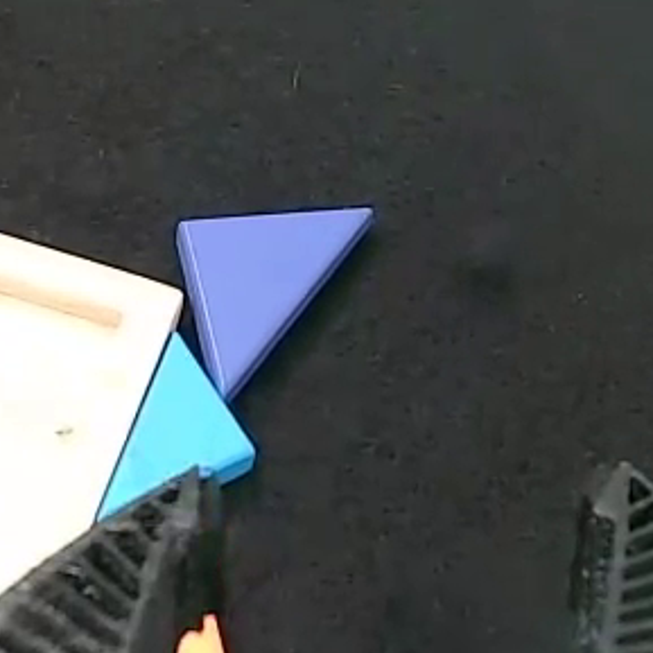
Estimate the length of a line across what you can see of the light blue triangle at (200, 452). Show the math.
True span: about 2.3 cm
Edge pixels: (135, 425), (245, 471)
Span in pixels = sqrt((245 - 135)^2 + (471 - 425)^2) = 119 px
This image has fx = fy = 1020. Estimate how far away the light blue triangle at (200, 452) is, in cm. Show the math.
Depth = focal length * true span / span in pixels = 1020 * 2.3 / 119 = 19.7 cm
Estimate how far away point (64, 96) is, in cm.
25.2
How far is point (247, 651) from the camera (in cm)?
18.2
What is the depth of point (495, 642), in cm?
19.1
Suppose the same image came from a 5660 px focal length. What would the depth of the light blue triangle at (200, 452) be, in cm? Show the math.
Depth = focal length * true span / span in pixels = 5660 * 2.3 / 119 = 109.4 cm
